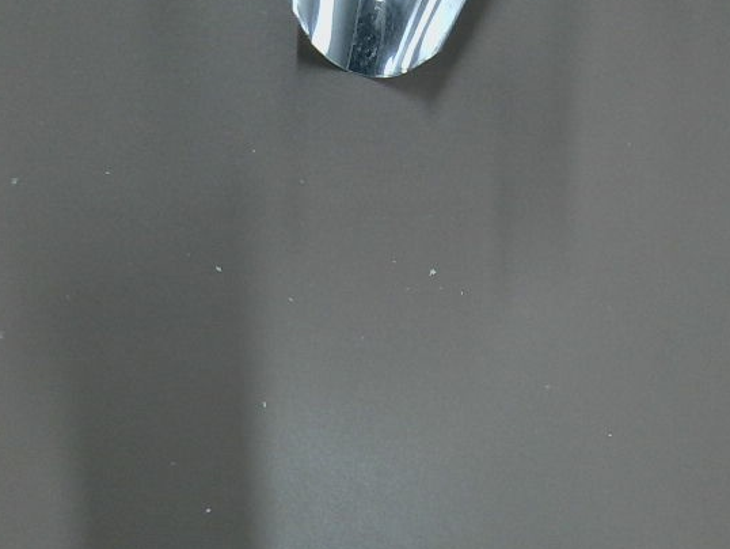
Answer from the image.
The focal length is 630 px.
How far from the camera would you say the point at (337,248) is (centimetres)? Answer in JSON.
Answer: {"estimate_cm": 30.3}
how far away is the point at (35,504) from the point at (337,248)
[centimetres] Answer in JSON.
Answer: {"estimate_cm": 19.4}
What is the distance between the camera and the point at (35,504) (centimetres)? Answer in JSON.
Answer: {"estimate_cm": 30.6}
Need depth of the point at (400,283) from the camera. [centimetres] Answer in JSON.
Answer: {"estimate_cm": 30.4}
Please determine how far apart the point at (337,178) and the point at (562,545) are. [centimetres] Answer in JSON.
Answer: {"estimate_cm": 21.5}
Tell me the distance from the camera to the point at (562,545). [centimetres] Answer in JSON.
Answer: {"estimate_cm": 31.1}
